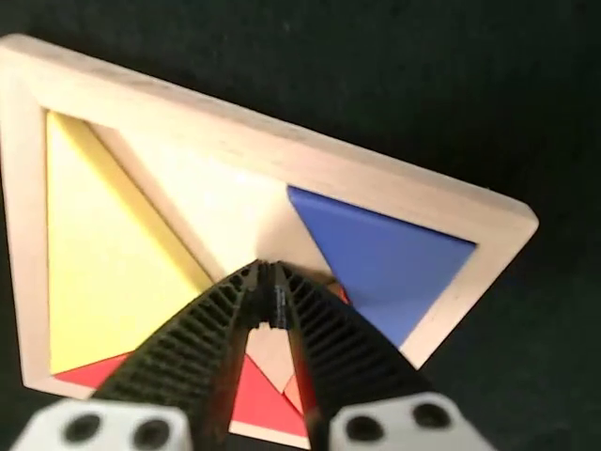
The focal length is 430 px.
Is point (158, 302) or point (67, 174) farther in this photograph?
point (158, 302)

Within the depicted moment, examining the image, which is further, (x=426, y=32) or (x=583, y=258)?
(x=583, y=258)

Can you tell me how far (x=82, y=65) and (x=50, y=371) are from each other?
11.1 cm

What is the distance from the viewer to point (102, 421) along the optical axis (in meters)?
0.073

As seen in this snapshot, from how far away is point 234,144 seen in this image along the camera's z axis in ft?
0.315

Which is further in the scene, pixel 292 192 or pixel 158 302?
pixel 158 302

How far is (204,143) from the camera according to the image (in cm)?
9.6

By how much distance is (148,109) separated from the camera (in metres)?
0.092

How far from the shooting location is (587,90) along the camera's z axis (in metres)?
0.092

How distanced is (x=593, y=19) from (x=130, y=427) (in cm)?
11.5

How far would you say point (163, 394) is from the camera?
0.268 feet

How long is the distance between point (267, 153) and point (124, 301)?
66mm

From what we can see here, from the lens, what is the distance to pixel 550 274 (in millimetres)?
122

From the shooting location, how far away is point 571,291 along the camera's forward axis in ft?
0.413

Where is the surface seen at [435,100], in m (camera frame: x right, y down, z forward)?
(0.031, -0.026, 0.094)

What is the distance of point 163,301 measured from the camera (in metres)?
0.125

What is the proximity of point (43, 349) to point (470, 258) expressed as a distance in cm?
13.6

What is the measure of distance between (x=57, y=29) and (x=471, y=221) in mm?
101

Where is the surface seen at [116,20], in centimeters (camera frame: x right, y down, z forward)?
(-3.6, -4.0, 8.7)

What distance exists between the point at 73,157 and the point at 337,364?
2.97 inches

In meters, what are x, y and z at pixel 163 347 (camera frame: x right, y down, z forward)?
(-0.029, 0.028, 0.094)
